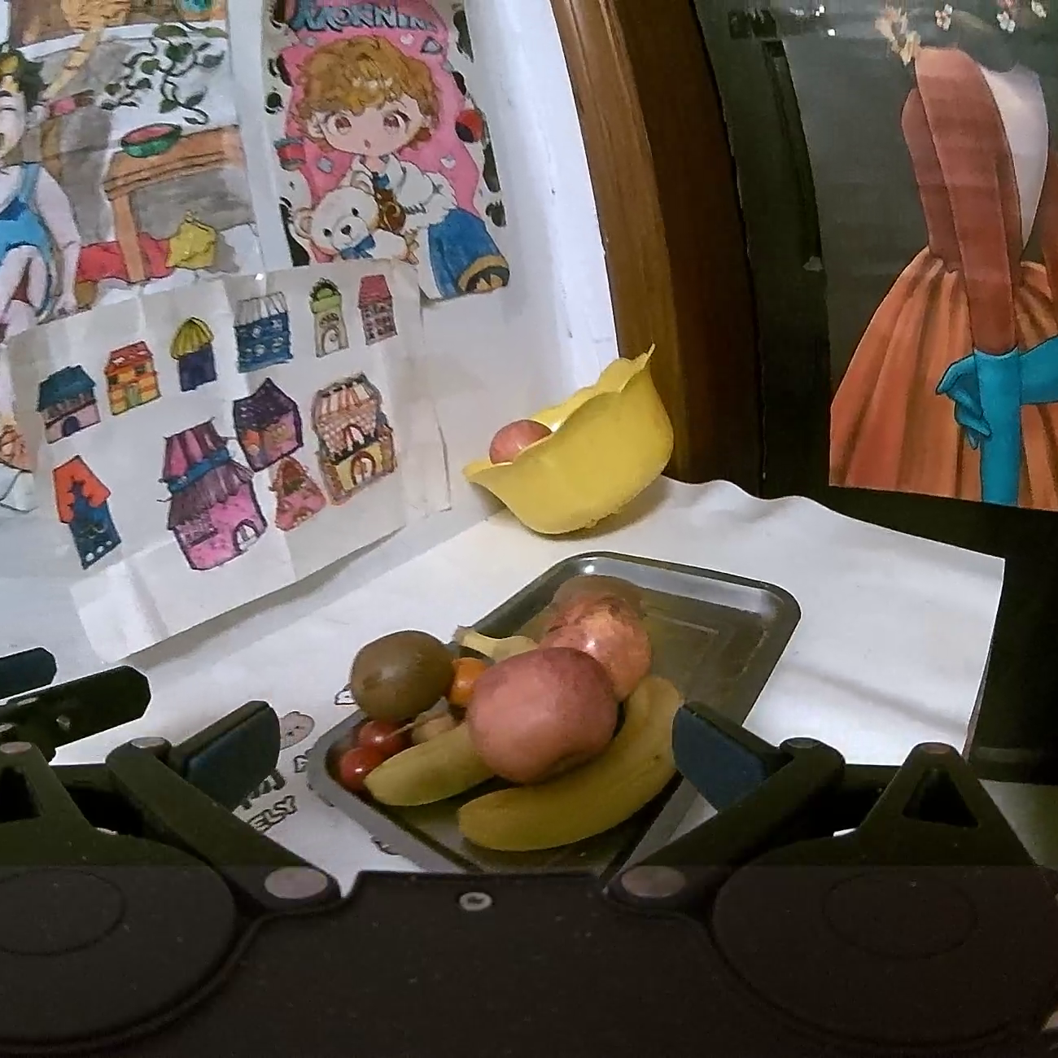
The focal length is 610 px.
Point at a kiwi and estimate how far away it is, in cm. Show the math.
Location: (403, 674)
Edge pixels: (352, 692), (452, 659)
Size in the image = sqrt((452 - 352)**2 + (692 - 659)**2) = 105 px
True size ~ 6.1 cm
Depth = focal length * true size / size in the image = 610 * 6.1 / 105 = 35.4 cm
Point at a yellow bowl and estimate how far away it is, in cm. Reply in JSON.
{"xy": [611, 442], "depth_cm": 47.9}
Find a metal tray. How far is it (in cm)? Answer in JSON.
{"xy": [719, 630], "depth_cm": 39.6}
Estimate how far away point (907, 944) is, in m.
0.037
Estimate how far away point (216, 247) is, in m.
0.401
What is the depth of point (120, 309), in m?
0.358
